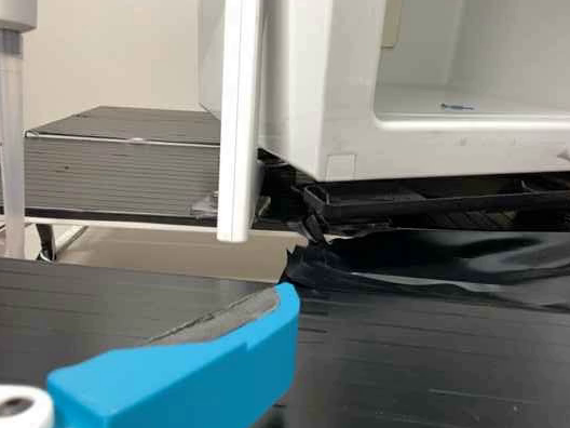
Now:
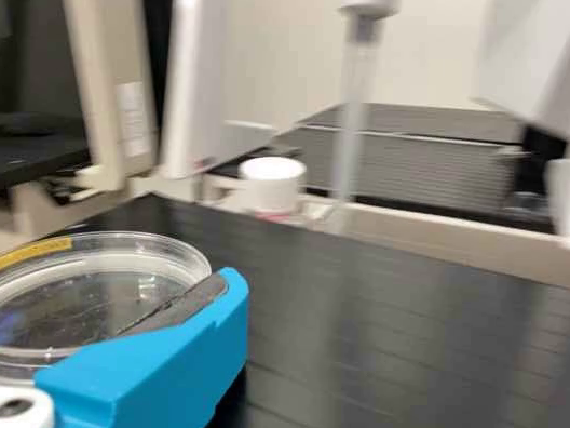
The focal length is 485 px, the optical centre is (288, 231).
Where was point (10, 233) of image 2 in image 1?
out of view
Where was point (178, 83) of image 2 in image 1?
out of view
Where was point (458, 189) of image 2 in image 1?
[163, 193]
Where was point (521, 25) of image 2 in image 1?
[210, 36]
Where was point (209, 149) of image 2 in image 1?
out of view
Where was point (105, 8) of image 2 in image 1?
out of view
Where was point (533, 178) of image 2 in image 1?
hidden
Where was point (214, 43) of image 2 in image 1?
out of view
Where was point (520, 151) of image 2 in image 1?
hidden
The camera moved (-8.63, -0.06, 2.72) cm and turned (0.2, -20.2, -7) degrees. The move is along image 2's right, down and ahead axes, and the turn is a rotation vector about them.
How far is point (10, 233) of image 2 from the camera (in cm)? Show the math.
In image 1: out of view, so can't triangulate
Depth by eye ≈ 38.1 cm
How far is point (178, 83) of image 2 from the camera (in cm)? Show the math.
In image 1: out of view, so can't triangulate
Depth by eye ≈ 35.6 cm
